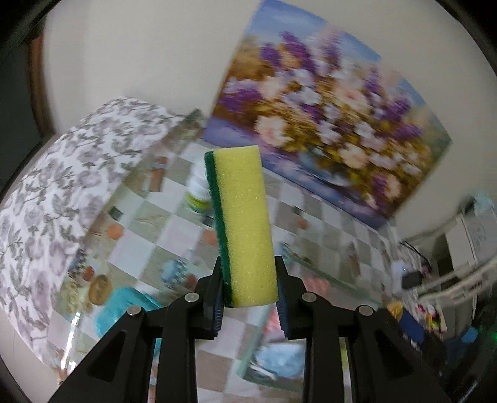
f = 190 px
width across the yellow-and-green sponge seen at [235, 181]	2.9 centimetres
